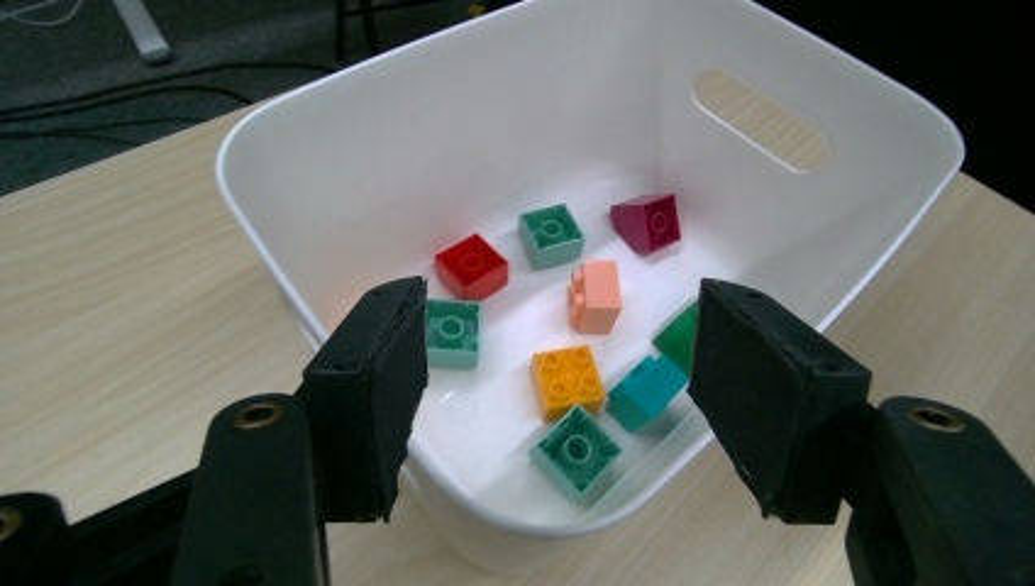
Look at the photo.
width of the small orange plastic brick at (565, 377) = 0.03 metres.
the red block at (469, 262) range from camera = 0.32 metres.
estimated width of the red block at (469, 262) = 0.04 metres.
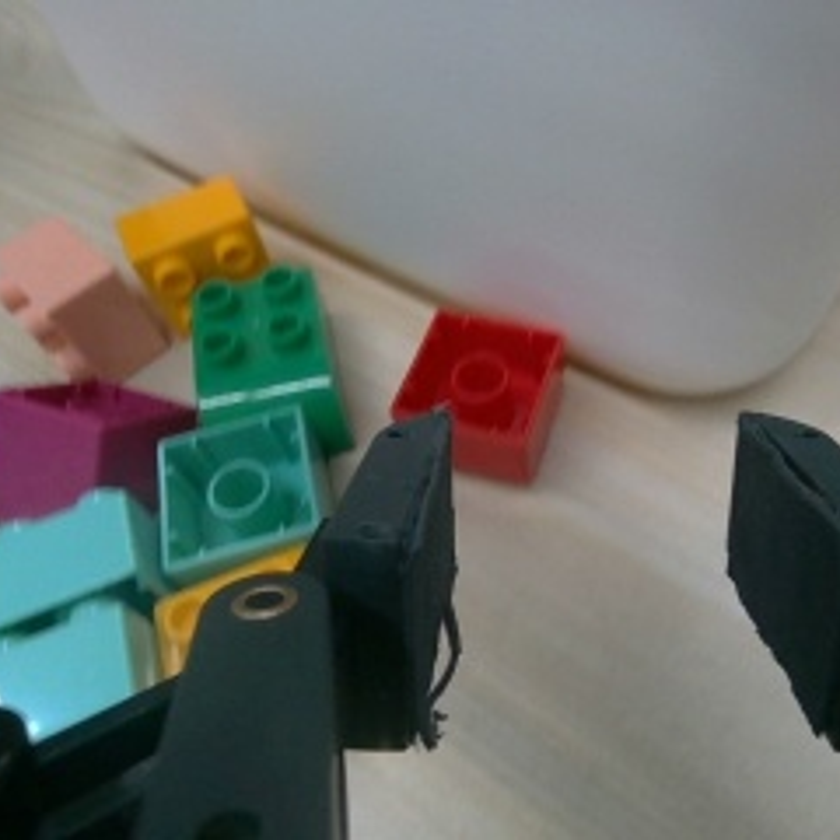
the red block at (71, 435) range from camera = 0.16 metres.
